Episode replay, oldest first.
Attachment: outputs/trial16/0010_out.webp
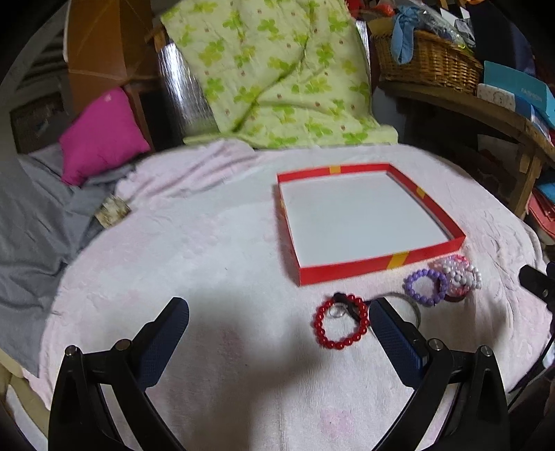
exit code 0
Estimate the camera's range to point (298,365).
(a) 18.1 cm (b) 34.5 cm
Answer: (a)
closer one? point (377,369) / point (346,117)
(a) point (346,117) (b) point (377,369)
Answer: (b)
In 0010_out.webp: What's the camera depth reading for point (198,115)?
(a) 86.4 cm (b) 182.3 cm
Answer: (a)
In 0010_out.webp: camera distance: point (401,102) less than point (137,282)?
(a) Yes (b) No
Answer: (b)
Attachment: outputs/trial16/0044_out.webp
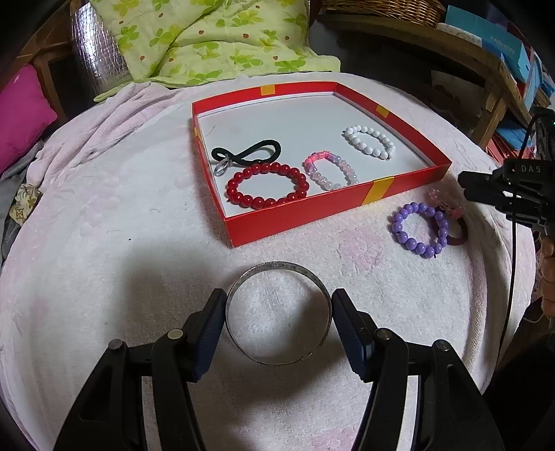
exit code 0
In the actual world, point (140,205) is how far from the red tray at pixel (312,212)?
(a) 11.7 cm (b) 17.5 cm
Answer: (b)
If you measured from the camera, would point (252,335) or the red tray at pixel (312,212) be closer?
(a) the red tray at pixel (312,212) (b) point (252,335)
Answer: (b)
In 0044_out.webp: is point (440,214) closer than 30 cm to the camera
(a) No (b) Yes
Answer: (b)
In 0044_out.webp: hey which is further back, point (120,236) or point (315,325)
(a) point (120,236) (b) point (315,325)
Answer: (a)
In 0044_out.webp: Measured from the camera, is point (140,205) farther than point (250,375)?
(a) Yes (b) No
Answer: (a)
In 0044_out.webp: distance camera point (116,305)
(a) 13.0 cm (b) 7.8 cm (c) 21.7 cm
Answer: (a)
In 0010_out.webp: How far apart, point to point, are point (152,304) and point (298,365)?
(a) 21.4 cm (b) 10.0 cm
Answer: (a)
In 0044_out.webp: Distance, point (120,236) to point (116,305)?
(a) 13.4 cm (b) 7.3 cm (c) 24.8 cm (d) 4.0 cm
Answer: (b)
